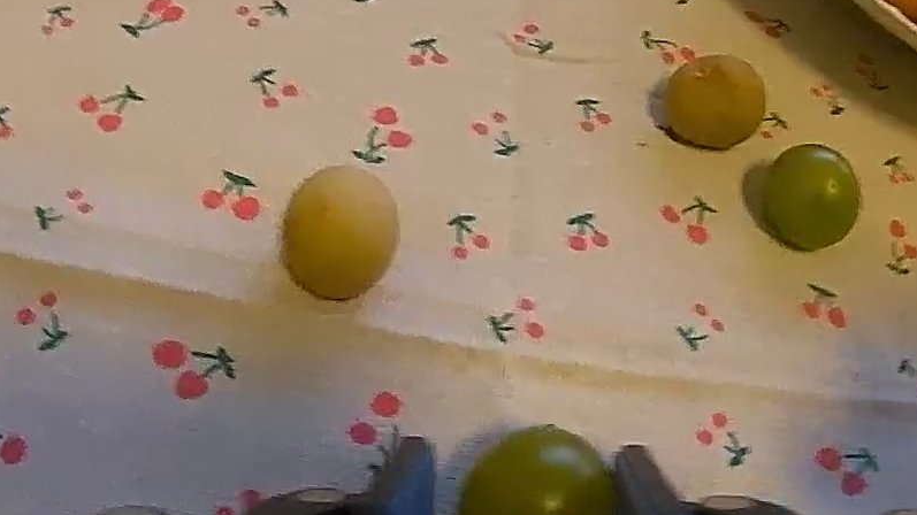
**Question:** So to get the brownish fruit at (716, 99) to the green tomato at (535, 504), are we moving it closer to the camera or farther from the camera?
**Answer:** Closer.

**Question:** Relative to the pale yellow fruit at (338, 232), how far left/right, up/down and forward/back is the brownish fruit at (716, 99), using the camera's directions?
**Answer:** 91 millimetres right, 39 millimetres up, 53 millimetres forward.

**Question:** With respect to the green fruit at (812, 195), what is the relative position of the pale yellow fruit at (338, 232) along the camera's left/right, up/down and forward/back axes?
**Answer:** 115 millimetres left, 12 millimetres down, 43 millimetres back.

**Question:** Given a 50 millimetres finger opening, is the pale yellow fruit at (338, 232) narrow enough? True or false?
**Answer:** True.

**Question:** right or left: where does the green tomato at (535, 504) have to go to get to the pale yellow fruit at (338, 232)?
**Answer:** Left.

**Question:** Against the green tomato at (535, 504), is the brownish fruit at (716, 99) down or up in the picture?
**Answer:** Up.

